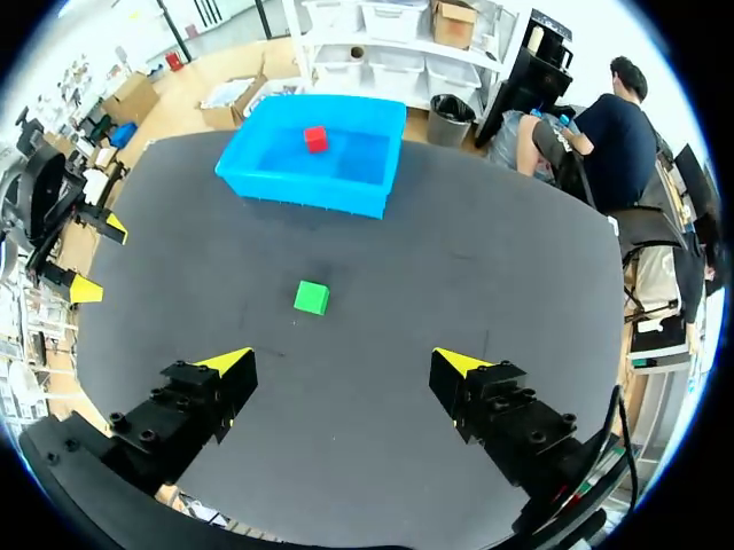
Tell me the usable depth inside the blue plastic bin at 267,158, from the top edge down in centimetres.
6.9
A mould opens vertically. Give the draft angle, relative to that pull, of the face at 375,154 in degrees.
89
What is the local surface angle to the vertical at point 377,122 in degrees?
4
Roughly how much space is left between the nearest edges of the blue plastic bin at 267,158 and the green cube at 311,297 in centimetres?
9.4
